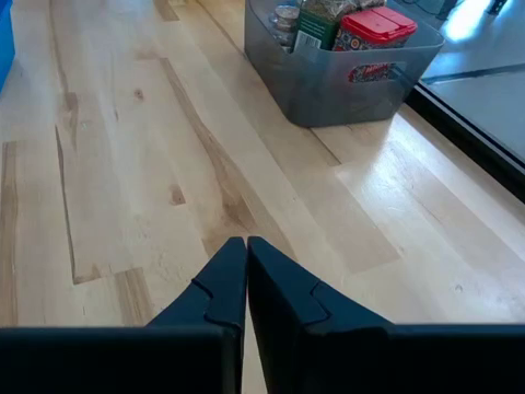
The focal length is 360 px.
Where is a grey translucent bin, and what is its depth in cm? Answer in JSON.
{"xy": [322, 100], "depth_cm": 32.3}
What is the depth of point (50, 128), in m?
0.32
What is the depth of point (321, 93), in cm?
31.7
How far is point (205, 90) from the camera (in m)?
0.38
